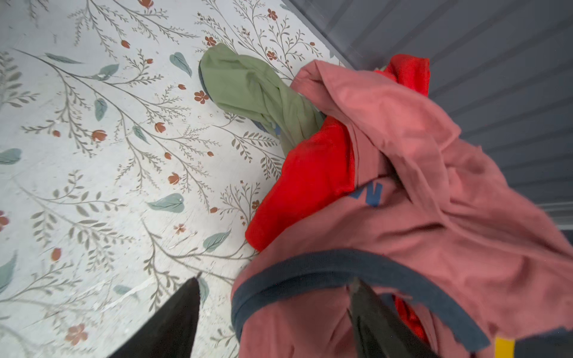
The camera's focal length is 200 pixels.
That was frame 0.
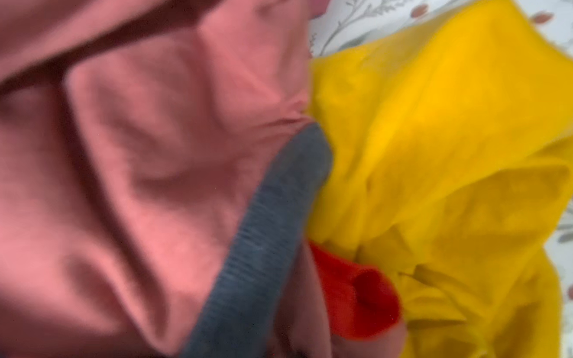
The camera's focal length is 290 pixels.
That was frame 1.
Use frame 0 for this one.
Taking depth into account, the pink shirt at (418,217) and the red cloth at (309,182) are 10 centimetres apart.
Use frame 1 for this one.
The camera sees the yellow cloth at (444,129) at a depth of 10 centimetres.
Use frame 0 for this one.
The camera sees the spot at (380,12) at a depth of 33 centimetres.
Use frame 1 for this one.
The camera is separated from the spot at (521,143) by 10 centimetres.
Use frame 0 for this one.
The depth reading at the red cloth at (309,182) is 21 centimetres.
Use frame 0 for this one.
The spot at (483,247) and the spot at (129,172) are 31 centimetres apart.
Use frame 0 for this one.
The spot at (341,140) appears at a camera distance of 20 centimetres.
